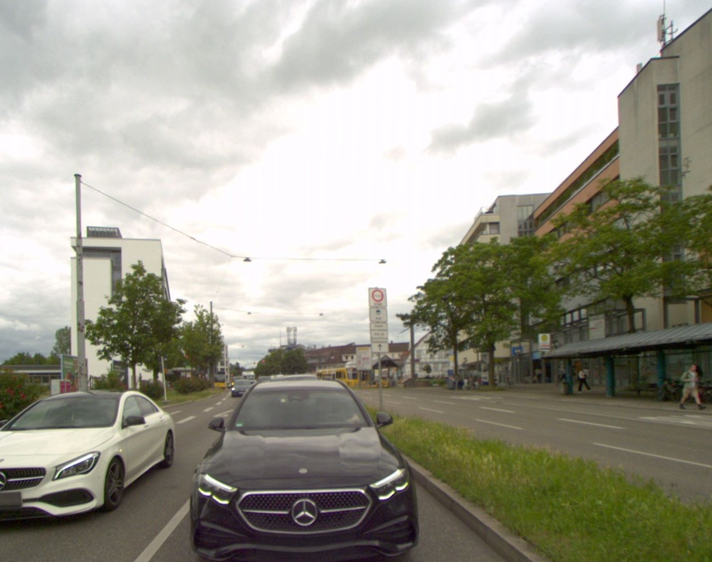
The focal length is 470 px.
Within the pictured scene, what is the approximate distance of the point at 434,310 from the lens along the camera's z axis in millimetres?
48058

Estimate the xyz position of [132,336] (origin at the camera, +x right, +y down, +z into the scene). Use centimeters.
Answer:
(-1296, 312, 2566)

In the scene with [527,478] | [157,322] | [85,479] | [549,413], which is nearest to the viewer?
[85,479]

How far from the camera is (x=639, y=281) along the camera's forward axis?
25.5 metres

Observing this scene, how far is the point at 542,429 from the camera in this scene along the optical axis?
14.7 metres

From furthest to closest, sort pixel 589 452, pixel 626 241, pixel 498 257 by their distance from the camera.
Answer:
pixel 498 257 → pixel 626 241 → pixel 589 452

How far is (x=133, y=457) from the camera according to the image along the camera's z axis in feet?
18.8

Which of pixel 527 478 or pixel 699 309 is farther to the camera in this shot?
pixel 699 309

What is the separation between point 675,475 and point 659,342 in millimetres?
17850

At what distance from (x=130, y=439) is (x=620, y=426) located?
15.7 metres

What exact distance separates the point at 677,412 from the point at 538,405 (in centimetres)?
638

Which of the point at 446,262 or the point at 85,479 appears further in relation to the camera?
the point at 446,262

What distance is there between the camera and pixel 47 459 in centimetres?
449

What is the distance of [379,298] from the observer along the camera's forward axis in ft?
48.6

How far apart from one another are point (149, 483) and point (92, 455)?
2.43 metres

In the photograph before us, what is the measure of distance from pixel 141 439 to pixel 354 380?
2717 inches

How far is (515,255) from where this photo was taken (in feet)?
129

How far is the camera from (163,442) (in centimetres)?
711

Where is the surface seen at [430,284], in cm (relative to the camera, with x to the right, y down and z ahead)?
(671, 69, 4733)

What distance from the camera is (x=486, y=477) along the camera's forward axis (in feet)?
17.6

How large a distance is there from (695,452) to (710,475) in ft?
10.4

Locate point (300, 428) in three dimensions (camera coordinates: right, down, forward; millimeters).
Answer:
(-728, 1903, 5820)

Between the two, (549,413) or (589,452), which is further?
(549,413)
